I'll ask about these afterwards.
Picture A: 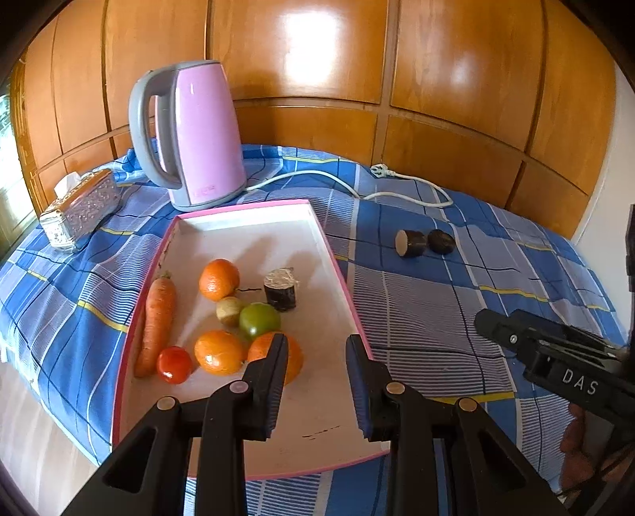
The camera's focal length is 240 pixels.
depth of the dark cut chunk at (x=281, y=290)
The depth is 20.0 cm.

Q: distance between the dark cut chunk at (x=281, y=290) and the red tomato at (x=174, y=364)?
That's roughly 10.5 cm.

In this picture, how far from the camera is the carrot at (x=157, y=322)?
17.2 cm from the camera.

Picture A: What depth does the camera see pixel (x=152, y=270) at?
Estimated at 21.2 cm.

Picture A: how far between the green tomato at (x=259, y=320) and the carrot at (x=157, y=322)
roughly 9.2 cm

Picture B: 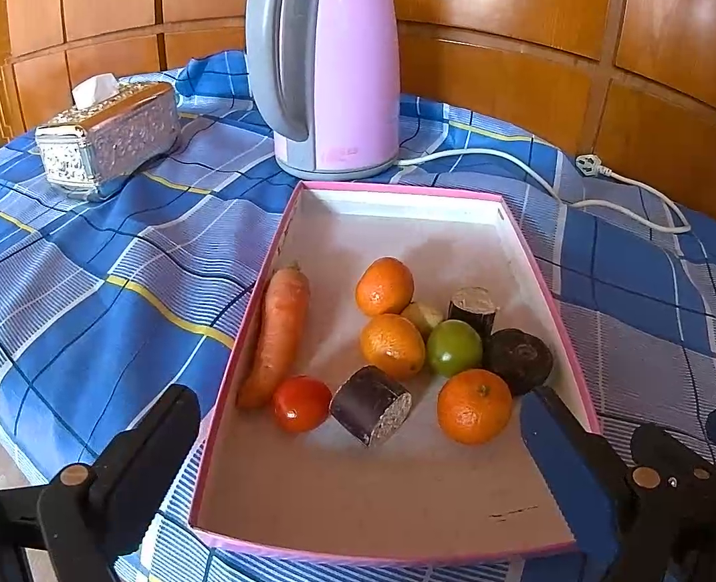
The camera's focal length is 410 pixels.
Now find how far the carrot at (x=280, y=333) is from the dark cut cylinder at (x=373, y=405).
Estimated: 7.2 cm.

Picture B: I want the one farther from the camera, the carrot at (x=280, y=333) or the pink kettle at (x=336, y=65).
The farther one is the pink kettle.

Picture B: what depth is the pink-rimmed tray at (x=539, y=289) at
Its depth is about 26.0 cm.

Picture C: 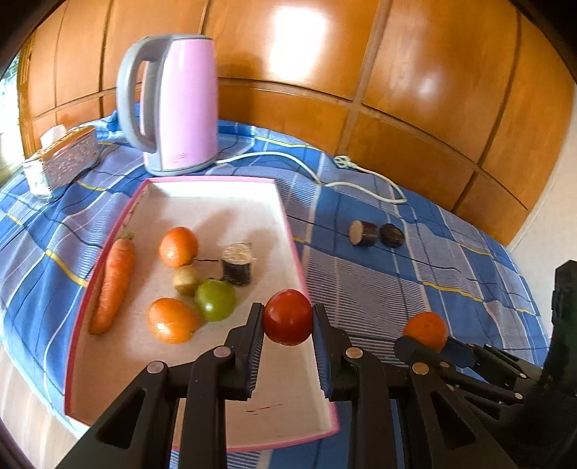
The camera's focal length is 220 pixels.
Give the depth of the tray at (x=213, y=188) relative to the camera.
Estimated at 27.9 cm.

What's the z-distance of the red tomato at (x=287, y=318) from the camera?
About 10.4 cm.

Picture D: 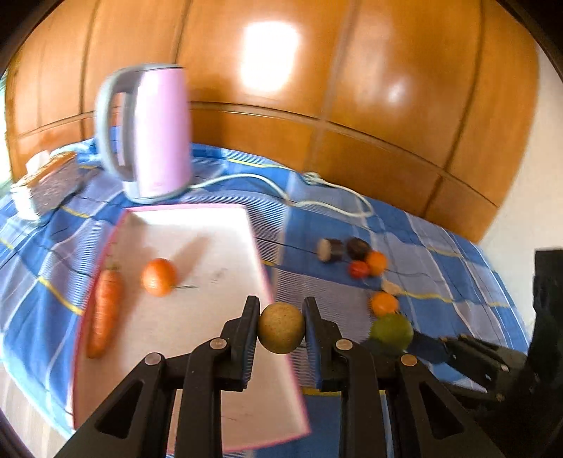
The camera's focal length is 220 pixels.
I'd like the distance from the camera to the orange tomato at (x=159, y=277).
Estimated at 18.4 cm.

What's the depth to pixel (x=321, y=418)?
Maybe 14.2 cm.

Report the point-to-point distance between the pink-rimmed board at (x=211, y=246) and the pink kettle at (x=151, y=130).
20.4 cm or so.

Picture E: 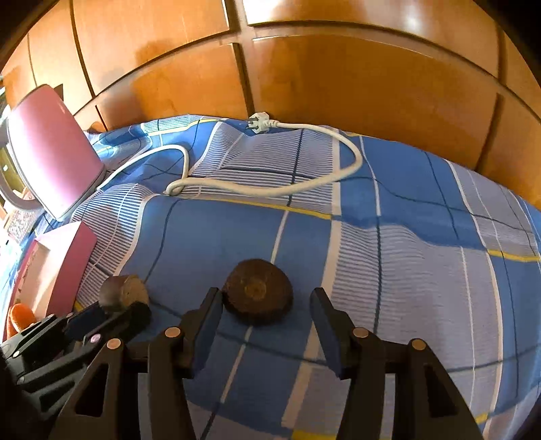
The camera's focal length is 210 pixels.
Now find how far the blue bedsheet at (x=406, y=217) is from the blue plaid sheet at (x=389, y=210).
approx 1.8 cm

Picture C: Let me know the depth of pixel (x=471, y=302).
The depth is 25.7 cm.

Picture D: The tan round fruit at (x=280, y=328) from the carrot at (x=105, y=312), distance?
They're about 17.4 cm apart.

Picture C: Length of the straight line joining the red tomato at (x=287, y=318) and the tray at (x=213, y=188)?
Straight line: 23.3 cm.

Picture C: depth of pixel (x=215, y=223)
Close to 25.1 cm.

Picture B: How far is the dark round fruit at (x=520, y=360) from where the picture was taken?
Approximately 21.5 cm.

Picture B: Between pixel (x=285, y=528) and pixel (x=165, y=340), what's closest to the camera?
Pixel (x=285, y=528) is the nearer one.

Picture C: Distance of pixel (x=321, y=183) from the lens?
The camera is 39.7 cm from pixel (x=321, y=183).

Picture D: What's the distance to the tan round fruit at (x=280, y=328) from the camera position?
About 9.8 cm from the camera.

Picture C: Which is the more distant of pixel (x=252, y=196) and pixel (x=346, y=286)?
Probably pixel (x=252, y=196).

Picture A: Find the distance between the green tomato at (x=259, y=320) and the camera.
Somewhere near 17.5 cm.

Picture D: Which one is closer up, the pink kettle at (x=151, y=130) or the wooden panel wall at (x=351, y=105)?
That would be the pink kettle.

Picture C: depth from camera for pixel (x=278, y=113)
Roughly 42.5 cm from the viewpoint.

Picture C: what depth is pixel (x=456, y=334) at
It's about 20.8 cm away.

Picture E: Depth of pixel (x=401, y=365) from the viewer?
Close to 5.6 cm.

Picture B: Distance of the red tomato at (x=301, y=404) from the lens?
Roughly 19.3 cm from the viewpoint.

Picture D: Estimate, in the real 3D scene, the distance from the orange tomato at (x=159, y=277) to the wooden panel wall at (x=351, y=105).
49.3 cm or so.

